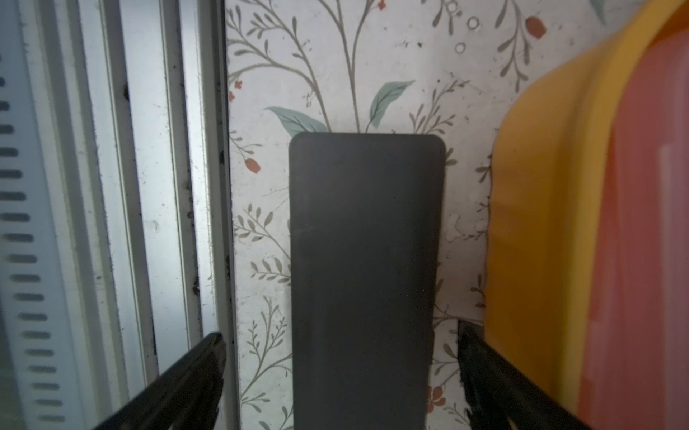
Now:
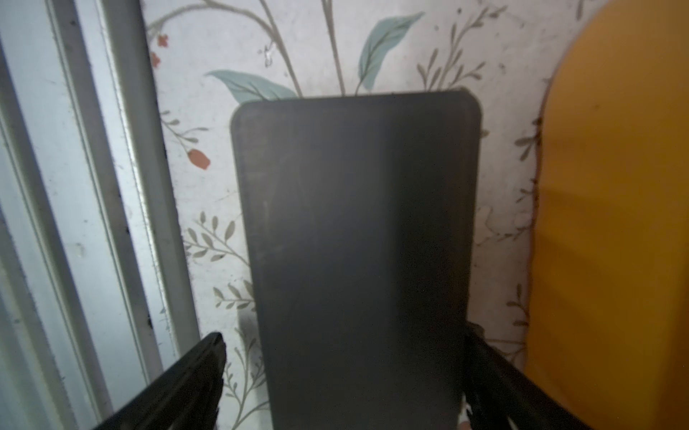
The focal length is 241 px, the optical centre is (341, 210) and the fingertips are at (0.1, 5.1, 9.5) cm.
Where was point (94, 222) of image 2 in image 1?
[169, 206]
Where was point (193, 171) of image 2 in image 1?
[247, 174]
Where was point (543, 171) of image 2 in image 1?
[493, 191]
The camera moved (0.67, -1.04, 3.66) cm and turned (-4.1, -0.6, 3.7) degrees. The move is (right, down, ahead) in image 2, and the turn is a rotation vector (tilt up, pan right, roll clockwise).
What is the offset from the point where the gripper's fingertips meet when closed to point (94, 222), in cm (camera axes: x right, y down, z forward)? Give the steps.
Match in image 1: (169, 206)
Lens distortion: small
Corrected for the turn = (169, 206) rotated by (4.1, 0.6, -3.7) degrees = (172, 200)
Parallax in x = 172 - 94 = 78 px
Pixels from centre = 172 - 341 = -169 px
Depth = (focal length × move right - pixels from centre × move ahead) / parallax = (241 × 0.67 - (-169) × 3.66) / 78 = (161.47 - (-618.54)) / 78 = 780.01 / 78 = 10.0 cm
Right of the camera = (x - centre x) × depth / focal length = (94 - 341) × 10.0 / 241 = -10.2 cm
Down from the camera = (y - centre y) × depth / focal length = (222 - 210) × 10.0 / 241 = 0.5 cm
Offset = (right, down, depth) - fingertips = (-10.2, 0.5, 10.0) - (0.1, 5.1, 9.5) = (-10.3, -4.6, 0.5) cm
Is that point where the fingertips would close? no
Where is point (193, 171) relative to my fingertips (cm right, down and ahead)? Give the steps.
Match in image 1: (247, 174)
Lens distortion: small
Corrected for the turn = (247, 174) rotated by (4.1, 0.6, -3.7) degrees = (246, 163)
Parallax in x = 246 - 193 = 53 px
Pixels from centre = 246 - 341 = -95 px
Depth = (focal length × move right - pixels from centre × move ahead) / parallax = (241 × 0.67 - (-95) × 3.66) / 53 = (161.47 - (-347.7)) / 53 = 509.17 / 53 = 9.6 cm
Right of the camera = (x - centre x) × depth / focal length = (193 - 341) × 9.6 / 241 = -5.9 cm
Down from the camera = (y - centre y) × depth / focal length = (171 - 210) × 9.6 / 241 = -1.6 cm
Offset = (right, down, depth) - fingertips = (-5.9, -1.6, 9.6) - (0.1, 5.1, 9.5) = (-6.0, -6.7, 0.1) cm
Is that point where the fingertips would close? no
